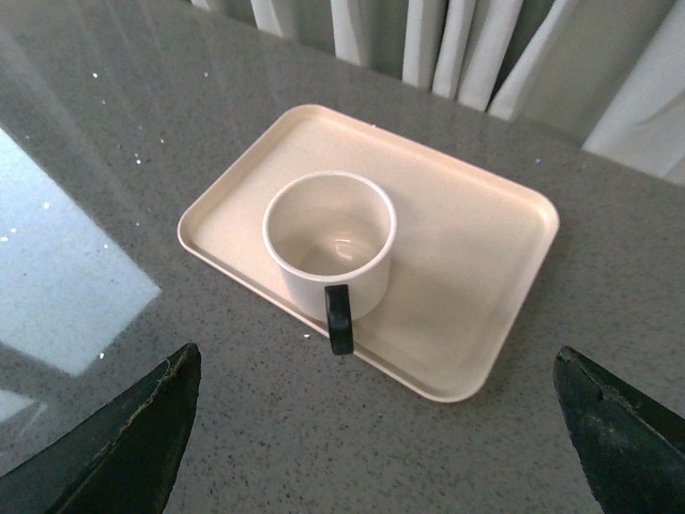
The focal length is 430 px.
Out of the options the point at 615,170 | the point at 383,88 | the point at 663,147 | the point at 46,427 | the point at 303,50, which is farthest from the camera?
the point at 303,50

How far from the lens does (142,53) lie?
0.55 meters

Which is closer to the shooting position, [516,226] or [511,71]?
[516,226]

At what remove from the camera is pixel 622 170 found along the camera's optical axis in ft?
1.35

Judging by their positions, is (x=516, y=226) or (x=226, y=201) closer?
(x=516, y=226)

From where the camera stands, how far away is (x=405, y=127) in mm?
453

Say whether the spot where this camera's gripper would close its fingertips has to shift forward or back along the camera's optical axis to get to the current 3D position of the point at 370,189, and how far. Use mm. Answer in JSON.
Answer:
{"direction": "forward", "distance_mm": 198}

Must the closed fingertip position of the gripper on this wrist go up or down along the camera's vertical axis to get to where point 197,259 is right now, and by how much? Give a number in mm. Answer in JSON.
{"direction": "up", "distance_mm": 25}

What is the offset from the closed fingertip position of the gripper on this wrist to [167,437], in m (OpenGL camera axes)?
(-0.042, -0.012, 0.018)

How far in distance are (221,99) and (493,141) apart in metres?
0.31

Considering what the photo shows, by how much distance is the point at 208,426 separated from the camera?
0.31m

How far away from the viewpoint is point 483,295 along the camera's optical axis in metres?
0.35

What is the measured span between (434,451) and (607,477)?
0.745ft

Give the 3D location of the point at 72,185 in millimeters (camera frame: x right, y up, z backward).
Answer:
(-279, 79, -435)

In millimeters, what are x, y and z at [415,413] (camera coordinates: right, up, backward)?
(52, -108, -303)

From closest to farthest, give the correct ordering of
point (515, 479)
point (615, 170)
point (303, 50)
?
point (515, 479), point (615, 170), point (303, 50)

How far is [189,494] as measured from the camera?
28.4 cm

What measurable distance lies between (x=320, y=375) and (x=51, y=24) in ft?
2.10

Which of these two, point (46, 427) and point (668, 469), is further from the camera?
point (46, 427)

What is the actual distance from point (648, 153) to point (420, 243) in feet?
0.76

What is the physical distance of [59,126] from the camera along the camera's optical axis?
1.584 ft

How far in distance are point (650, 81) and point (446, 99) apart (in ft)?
0.62

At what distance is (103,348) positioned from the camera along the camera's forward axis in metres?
0.34

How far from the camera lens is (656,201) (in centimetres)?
39.1

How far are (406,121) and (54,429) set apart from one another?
1.379 feet

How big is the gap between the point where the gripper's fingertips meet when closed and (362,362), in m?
0.23

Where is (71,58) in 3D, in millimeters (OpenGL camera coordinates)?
(-355, 267, -552)
